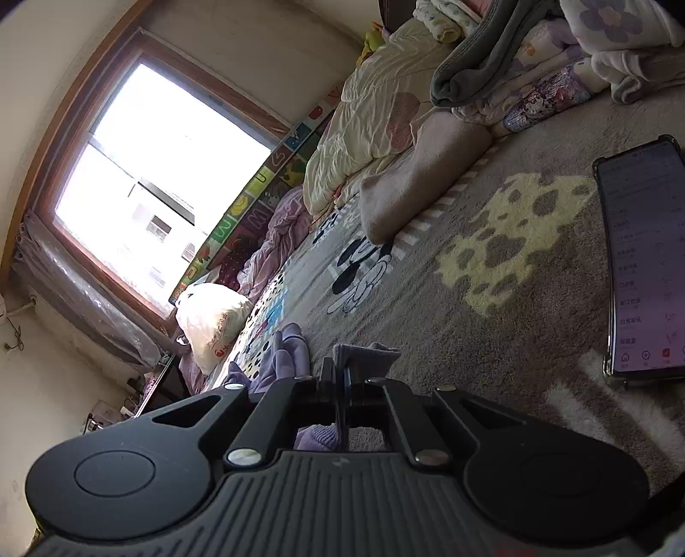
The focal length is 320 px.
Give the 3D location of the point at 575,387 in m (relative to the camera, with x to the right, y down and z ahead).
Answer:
(0.114, 0.047, 0.118)

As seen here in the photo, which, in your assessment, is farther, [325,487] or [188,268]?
[188,268]

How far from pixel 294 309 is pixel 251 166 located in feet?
4.65

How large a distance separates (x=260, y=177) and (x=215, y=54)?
87.9 cm

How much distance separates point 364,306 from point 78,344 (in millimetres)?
2561

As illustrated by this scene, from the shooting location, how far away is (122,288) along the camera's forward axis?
179.7cm

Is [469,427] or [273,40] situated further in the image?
[273,40]

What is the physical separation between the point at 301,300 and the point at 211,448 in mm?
620

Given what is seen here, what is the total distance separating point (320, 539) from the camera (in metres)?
0.04

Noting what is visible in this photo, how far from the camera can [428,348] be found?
232 mm

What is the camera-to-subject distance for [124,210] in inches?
67.97

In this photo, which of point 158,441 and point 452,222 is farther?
point 452,222

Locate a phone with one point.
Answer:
[642, 256]

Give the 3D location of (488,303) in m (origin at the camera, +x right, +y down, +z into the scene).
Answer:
(0.104, 0.010, 0.206)

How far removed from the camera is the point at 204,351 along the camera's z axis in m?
1.25

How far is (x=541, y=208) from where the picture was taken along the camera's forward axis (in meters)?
0.21

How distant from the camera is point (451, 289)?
10.08 inches

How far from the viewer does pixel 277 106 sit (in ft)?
5.23
